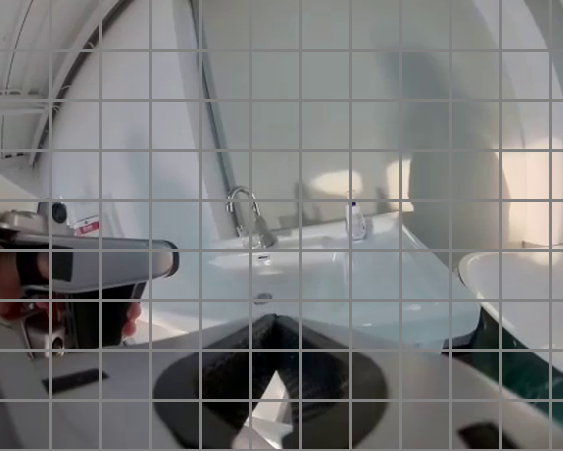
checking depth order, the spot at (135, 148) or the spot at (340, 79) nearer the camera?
The spot at (340, 79)
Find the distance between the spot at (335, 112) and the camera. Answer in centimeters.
70.6 centimeters
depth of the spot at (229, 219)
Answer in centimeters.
94.1 centimeters
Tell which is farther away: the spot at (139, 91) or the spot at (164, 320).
The spot at (139, 91)
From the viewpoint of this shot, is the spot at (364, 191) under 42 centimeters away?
No
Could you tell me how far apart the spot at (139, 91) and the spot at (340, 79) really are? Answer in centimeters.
103.9 centimeters
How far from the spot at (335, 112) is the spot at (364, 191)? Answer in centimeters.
35.0 centimeters
